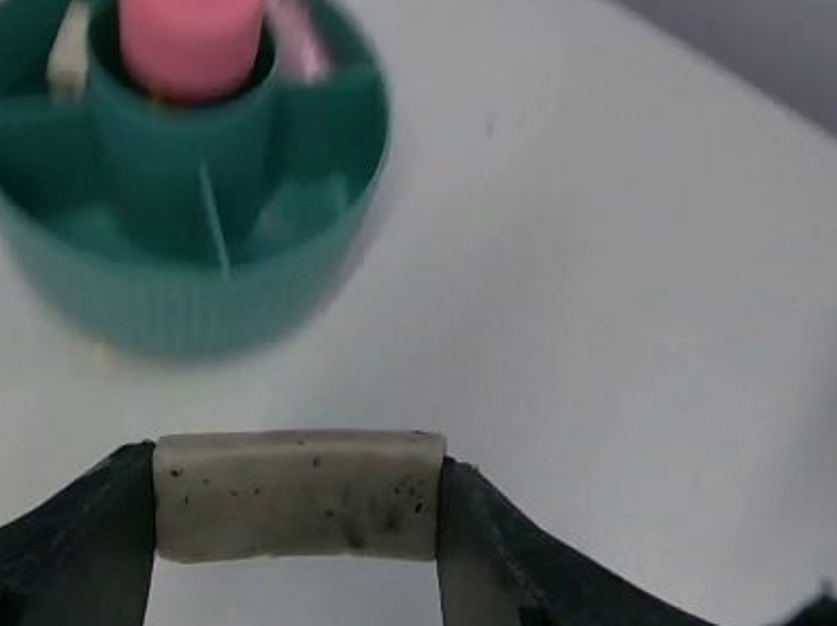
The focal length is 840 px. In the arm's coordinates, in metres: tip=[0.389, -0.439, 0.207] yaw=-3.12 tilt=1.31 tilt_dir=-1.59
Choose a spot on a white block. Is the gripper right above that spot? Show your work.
White block: pixel (299, 495)
Going straight down, the gripper lands at: (296, 478)
Offset right in the picture ≈ 0.000 m
Offset up in the picture ≈ -0.005 m
Picture right, in the arm's axes = (cos(yaw), sin(yaw)) = (cos(-3.12), sin(-3.12)) = (-1.000, -0.022)
Picture up, in the arm's axes = (-sin(yaw), cos(yaw)) = (0.022, -1.000)
Move = offset right * picture right + offset up * picture up = 0.000 * (-1.000, -0.022) + (-0.005) * (0.022, -1.000) = (0.000, 0.005) m
Target = tip + move = (0.389, -0.439) + (0.000, 0.005) = (0.389, -0.434) m
Length of the move = sqrt(0.000^2 + 0.005^2) = 0.005 m
Lined up (within 0.02 m)? 0.005 < 0.02, so yes
